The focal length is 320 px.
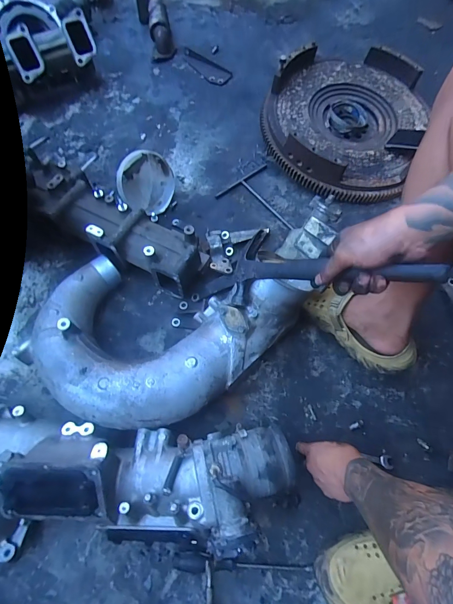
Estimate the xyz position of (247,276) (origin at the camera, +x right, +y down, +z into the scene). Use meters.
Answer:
(0.035, -0.044, 0.533)

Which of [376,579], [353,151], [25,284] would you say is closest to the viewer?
[376,579]

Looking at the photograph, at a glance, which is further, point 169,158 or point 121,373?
point 169,158

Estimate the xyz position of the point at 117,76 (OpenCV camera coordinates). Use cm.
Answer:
(-32.9, -68.4, 96.0)

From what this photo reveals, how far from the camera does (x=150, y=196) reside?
2.702ft

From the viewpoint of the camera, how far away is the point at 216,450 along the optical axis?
50.0cm

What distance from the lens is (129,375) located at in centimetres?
52.6

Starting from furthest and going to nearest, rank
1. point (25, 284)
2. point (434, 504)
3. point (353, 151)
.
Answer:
point (353, 151), point (25, 284), point (434, 504)

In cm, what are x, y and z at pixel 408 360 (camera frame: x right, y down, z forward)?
(34.1, 11.0, 59.4)

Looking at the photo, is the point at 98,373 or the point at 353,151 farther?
the point at 353,151

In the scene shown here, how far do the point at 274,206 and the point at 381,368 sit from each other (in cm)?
47.7

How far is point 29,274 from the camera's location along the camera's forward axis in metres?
0.739

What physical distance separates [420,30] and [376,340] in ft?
3.879

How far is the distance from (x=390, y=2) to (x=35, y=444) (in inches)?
67.47

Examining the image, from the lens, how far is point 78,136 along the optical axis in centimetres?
88.2

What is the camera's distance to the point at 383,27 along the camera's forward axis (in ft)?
3.584

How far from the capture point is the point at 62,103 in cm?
92.1

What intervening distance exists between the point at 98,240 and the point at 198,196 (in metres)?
0.311

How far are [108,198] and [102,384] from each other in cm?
41.1

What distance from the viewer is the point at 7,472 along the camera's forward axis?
1.442ft

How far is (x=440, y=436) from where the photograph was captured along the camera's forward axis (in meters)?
0.631

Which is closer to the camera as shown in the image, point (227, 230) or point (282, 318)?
point (282, 318)

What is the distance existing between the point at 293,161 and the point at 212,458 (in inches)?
27.65
